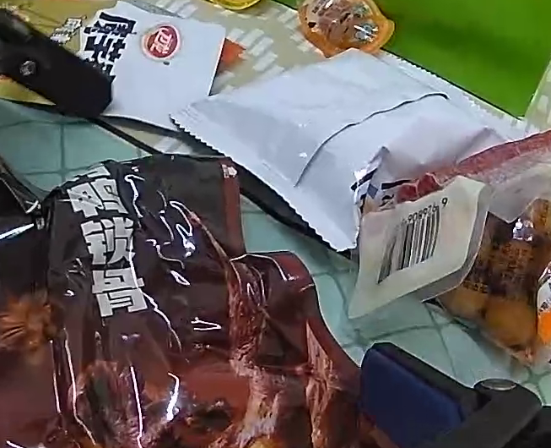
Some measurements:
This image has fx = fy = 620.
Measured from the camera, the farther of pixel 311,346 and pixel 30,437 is pixel 311,346.
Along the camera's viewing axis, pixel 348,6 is 275 mm out.
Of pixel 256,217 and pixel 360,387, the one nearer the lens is pixel 360,387.
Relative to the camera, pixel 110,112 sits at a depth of 219 mm.
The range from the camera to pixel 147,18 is 247 mm.
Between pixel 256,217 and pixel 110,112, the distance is 68 mm.
